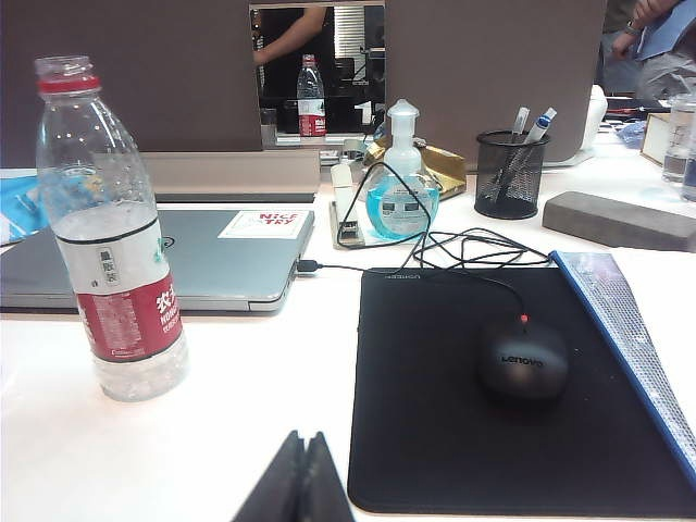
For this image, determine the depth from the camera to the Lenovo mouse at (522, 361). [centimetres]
33.5 centimetres

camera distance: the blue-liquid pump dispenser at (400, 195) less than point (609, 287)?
no

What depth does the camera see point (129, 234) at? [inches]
12.1 inches

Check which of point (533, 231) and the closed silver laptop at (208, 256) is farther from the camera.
point (533, 231)

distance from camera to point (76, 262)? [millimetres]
308 millimetres

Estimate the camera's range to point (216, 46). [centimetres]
75.5 centimetres

